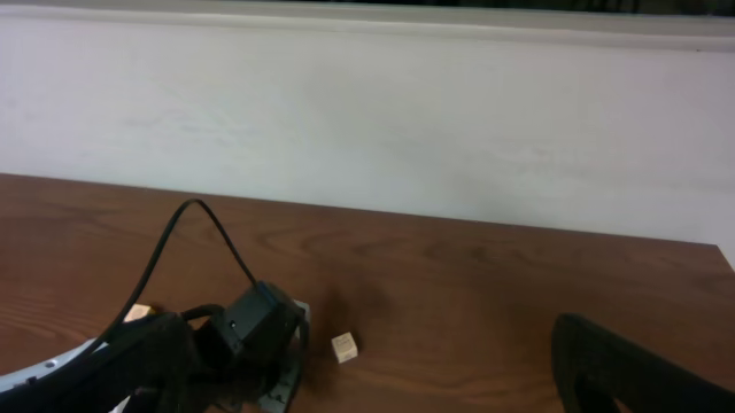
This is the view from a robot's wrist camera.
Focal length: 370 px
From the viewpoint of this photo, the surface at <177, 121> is 76.2 centimeters away.
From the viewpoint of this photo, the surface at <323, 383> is 55.2 centimeters away.
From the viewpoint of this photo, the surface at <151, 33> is 65.4 centimeters away.
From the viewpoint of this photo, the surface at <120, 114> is 77.9 centimeters away.
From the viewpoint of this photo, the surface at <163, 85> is 71.5 centimeters away.
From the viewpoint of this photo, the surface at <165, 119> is 76.5 centimeters away.
